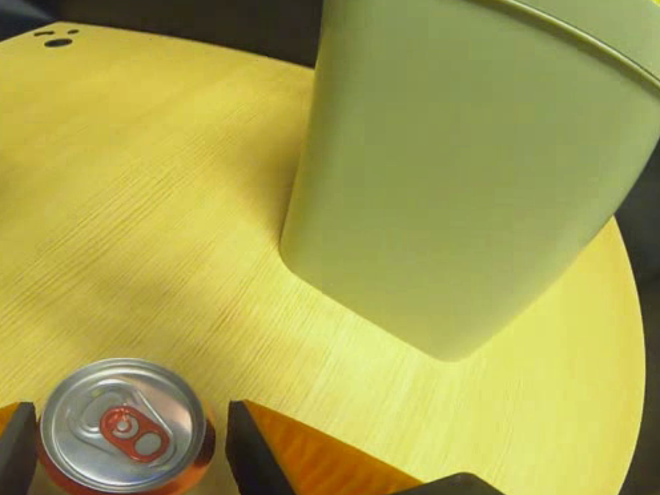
**What's the additional depth of the point at (221,91) compared with the point at (21,314)?**
Roughly 29.2 cm.

**How far does the camera sit from the point at (441,107)?**
It's roughly 20.1 cm from the lens.

**Give me the range from the camera to the point at (397,254).**
Approximately 27.2 cm.

**what is distance of the point at (330,132) to the camera**
It's roughly 23.1 cm from the lens.

**Depth estimate for the point at (329,73), please.**
I'd say 20.9 cm.

**Using depth, how far is the point at (330,132) from the point at (157,174)?**
About 19.4 cm.

**Estimate depth: the point at (157,174).**
It's 35.0 cm away.

**The point at (441,107) is how far from the point at (329,73)?**
About 6.1 cm apart.

